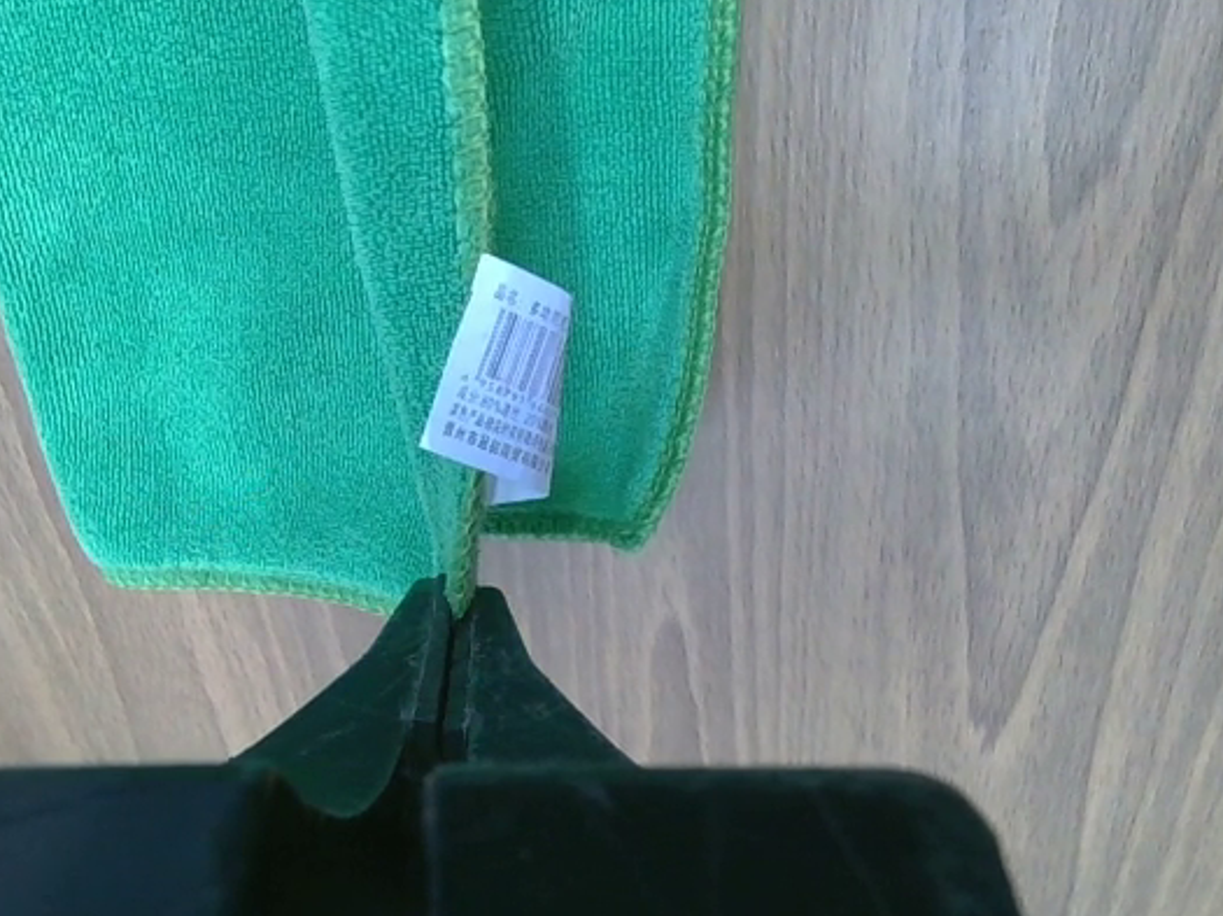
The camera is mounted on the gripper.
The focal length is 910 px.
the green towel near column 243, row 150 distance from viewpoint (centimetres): 16.3
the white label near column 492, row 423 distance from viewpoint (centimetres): 14.0
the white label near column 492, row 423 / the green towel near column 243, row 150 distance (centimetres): 7.1
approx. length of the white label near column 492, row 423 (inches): 1.2
